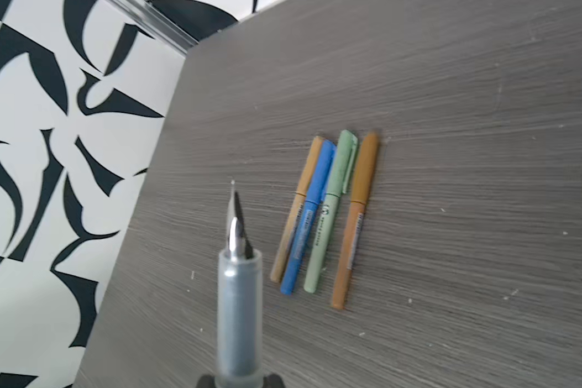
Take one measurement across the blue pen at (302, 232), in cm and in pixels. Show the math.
True size ~ 13.8 cm
Edge pixels: (284, 293), (331, 141)
Size in pixels = sqrt((331 - 284)**2 + (293 - 141)**2) = 159 px
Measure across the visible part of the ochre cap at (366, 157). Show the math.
True size ~ 5.8 cm
Edge pixels: (358, 202), (372, 131)
Size in pixels = sqrt((372 - 358)**2 + (202 - 131)**2) = 72 px
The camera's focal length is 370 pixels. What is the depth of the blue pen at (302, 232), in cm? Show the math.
Depth = focal length * true size / size in pixels = 370 * 13.8 / 159 = 32.1 cm
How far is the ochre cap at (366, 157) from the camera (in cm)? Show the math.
Depth = focal length * true size / size in pixels = 370 * 5.8 / 72 = 29.8 cm
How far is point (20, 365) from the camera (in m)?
0.627
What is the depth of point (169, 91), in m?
0.774
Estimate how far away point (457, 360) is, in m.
0.222
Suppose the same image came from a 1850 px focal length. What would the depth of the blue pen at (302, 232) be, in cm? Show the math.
Depth = focal length * true size / size in pixels = 1850 * 13.8 / 159 = 160.6 cm
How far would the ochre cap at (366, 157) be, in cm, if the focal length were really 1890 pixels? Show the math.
Depth = focal length * true size / size in pixels = 1890 * 5.8 / 72 = 152.2 cm
